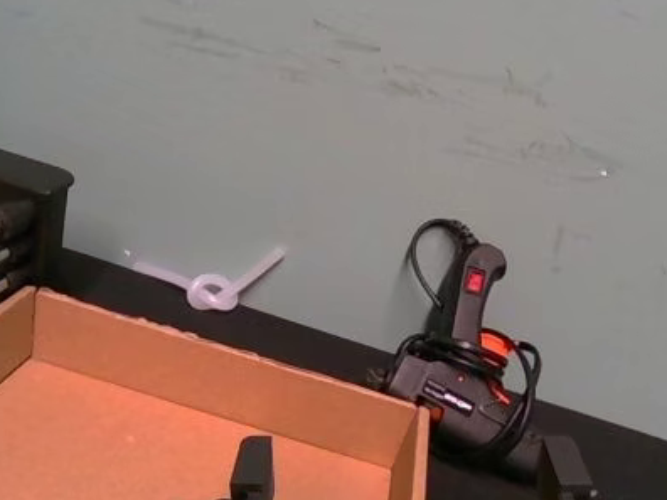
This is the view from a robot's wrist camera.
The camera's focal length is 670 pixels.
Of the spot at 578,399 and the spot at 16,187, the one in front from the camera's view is the spot at 16,187.
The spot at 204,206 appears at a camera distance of 41.2 cm.
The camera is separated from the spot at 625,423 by 39.8 cm.
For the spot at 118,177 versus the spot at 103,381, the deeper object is the spot at 118,177.
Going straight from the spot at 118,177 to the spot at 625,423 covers 35.0 cm.
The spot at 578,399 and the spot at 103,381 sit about 27.4 cm from each other.
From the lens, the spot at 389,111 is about 36.2 cm away.
